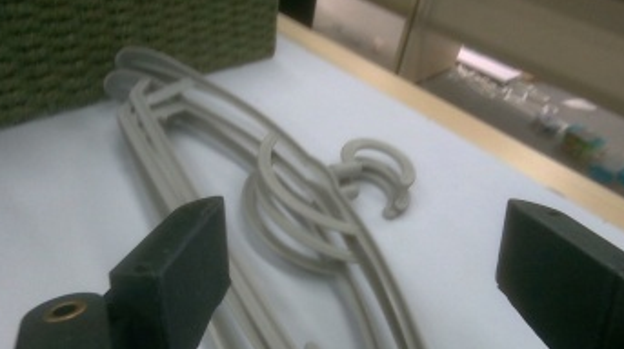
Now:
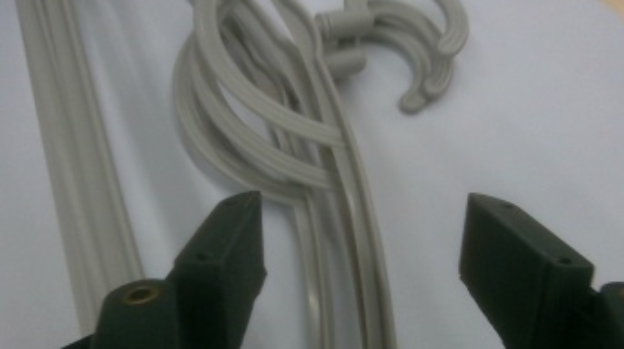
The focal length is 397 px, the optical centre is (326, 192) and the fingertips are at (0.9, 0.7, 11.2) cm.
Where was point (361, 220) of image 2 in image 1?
[387, 279]
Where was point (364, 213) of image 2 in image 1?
[387, 274]
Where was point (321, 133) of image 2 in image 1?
[346, 228]
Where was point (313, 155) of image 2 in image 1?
[343, 243]
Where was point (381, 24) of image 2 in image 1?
[365, 170]
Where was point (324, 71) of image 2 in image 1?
[341, 193]
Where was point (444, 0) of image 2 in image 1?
[399, 157]
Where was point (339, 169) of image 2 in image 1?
[363, 249]
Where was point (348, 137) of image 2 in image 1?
[364, 229]
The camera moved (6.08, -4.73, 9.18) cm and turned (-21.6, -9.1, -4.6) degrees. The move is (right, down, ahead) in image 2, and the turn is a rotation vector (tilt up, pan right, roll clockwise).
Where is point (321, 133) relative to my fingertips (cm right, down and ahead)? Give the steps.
Match in image 1: (346, 228)
Lens distortion: small
Without the rotation = (346, 228) rotated by (21.6, 9.1, 4.6) degrees = (416, 78)
Parallax in x = 416 - 321 = 95 px
Pixels from centre = 416 - 326 = 90 px
Depth = (focal length × move right - pixels from centre × move ahead) / parallax = (397 × 6.08 - 90 × 9.18) / 95 = (2413.76 - 826.2) / 95 = 1587.56 / 95 = 16.7 cm
Right of the camera = (x - centre x) × depth / focal length = (321 - 326) × 16.7 / 397 = -0.2 cm
Down from the camera = (y - centre y) × depth / focal length = (133 - 192) × 16.7 / 397 = -2.5 cm
Offset = (right, down, depth) - fingertips = (-0.2, -2.5, 16.7) - (0.9, 0.7, 11.2) = (-1.1, -3.2, 5.5) cm
Is that point where the fingertips would close? no
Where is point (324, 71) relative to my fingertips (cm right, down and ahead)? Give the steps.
Match in image 1: (341, 193)
Lens distortion: small
Without the rotation = (341, 193) rotated by (21.6, 9.1, 4.6) degrees = (416, 38)
Parallax in x = 416 - 324 = 92 px
Pixels from centre = 416 - 326 = 90 px
Depth = (focal length × move right - pixels from centre × move ahead) / parallax = (397 × 6.08 - 90 × 9.18) / 92 = (2413.76 - 826.2) / 92 = 1587.56 / 92 = 17.3 cm
Right of the camera = (x - centre x) × depth / focal length = (324 - 326) × 17.3 / 397 = -0.1 cm
Down from the camera = (y - centre y) × depth / focal length = (71 - 192) × 17.3 / 397 = -5.3 cm
Offset = (right, down, depth) - fingertips = (-0.1, -5.3, 17.3) - (0.9, 0.7, 11.2) = (-1.0, -6.0, 6.1) cm
Is that point where the fingertips would close? no
